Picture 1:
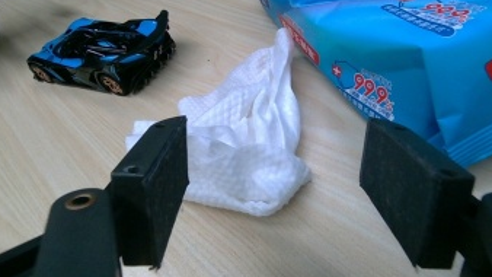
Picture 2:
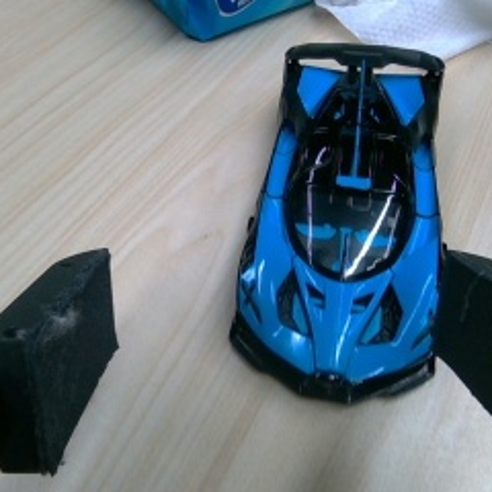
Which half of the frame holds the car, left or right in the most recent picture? Right.
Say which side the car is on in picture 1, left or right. Left.
